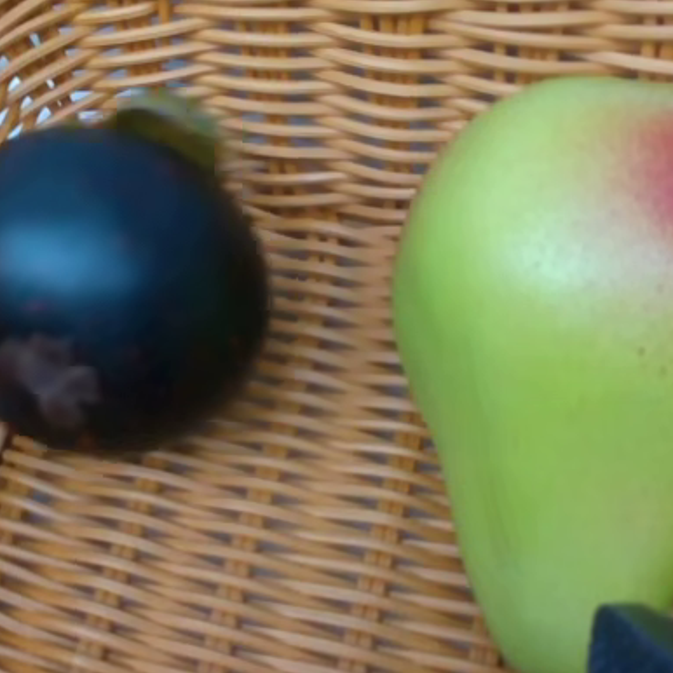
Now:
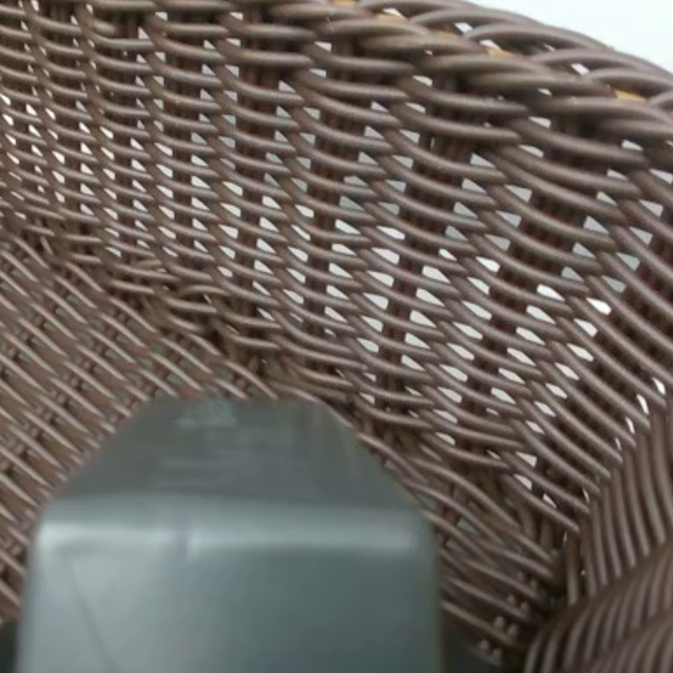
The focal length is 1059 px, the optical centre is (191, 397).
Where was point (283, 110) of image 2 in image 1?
out of view
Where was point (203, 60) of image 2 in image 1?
out of view
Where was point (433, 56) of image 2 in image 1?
out of view
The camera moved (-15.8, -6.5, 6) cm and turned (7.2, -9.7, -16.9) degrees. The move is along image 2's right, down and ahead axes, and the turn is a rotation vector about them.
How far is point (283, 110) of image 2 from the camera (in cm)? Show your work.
In image 1: out of view, so can't triangulate
Depth ≈ 22.7 cm
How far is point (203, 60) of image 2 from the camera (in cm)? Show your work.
In image 1: out of view, so can't triangulate
Depth ≈ 23.2 cm
